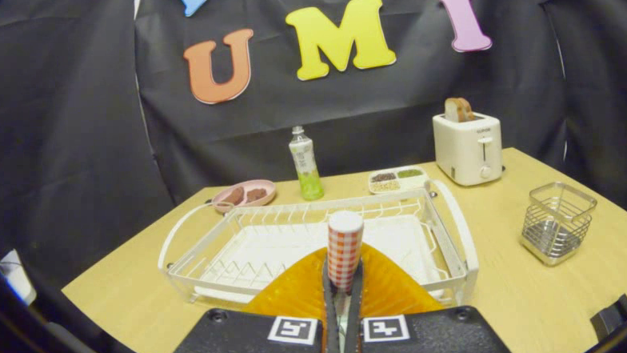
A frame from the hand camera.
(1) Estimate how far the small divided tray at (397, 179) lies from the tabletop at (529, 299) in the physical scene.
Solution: 0.543 metres.
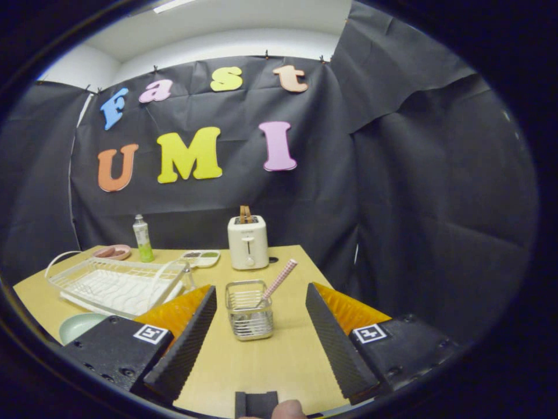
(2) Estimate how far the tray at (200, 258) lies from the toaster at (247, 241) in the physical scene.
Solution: 0.249 metres.
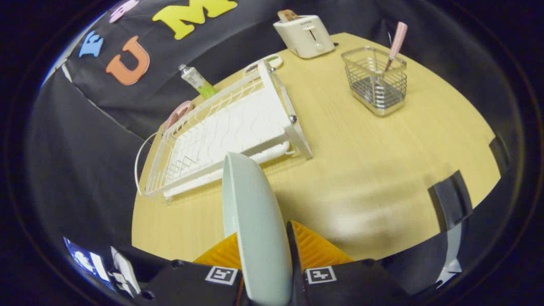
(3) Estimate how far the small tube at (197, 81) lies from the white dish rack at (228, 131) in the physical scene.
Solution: 0.343 metres.
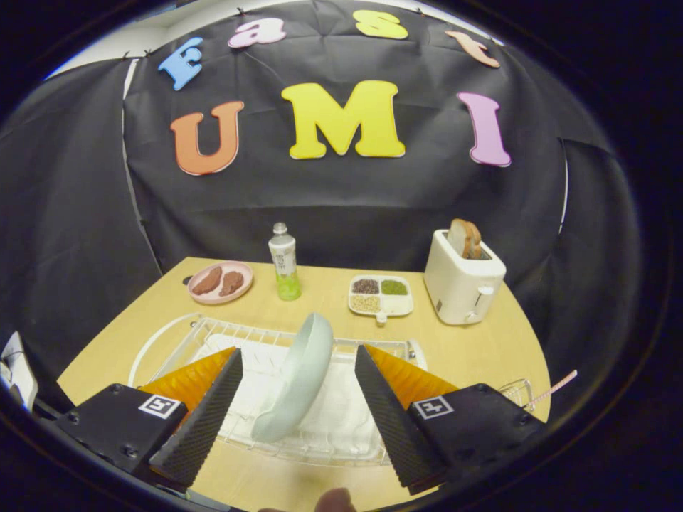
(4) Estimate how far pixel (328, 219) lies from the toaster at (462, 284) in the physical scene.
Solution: 0.477 metres.
